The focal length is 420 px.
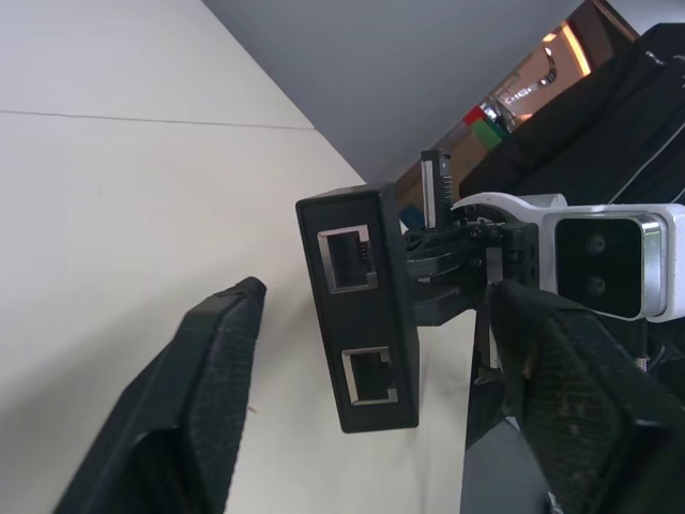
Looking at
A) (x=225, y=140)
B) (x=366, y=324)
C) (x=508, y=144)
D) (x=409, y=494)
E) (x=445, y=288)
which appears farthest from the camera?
(x=508, y=144)

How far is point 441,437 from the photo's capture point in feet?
1.151

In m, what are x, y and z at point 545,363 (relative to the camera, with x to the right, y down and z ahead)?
(0.035, 0.018, 0.073)

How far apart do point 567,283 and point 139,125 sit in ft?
1.043

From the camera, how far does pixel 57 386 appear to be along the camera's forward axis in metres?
0.168

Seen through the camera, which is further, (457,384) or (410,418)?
(457,384)

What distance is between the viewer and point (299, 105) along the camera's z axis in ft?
2.458

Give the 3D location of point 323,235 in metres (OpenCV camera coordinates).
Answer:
(-0.005, -0.006, 0.108)

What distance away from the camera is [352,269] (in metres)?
0.108

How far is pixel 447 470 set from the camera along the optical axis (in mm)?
327

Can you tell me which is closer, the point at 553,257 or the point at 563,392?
the point at 563,392

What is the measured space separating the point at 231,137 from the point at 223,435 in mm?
408

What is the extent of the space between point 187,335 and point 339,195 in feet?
0.170

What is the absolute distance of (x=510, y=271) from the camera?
176 millimetres

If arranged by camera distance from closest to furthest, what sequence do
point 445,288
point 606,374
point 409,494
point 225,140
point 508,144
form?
point 606,374
point 445,288
point 409,494
point 225,140
point 508,144

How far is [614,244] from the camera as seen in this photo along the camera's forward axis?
0.149 meters

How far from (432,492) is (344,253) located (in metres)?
0.260

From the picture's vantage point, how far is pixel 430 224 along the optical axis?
0.215 metres

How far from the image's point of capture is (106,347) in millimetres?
193

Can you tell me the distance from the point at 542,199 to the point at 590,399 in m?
0.161

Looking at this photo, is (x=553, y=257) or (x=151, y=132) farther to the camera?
(x=151, y=132)

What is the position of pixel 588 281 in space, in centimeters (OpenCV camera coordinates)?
(9.3, 0.9, 15.9)
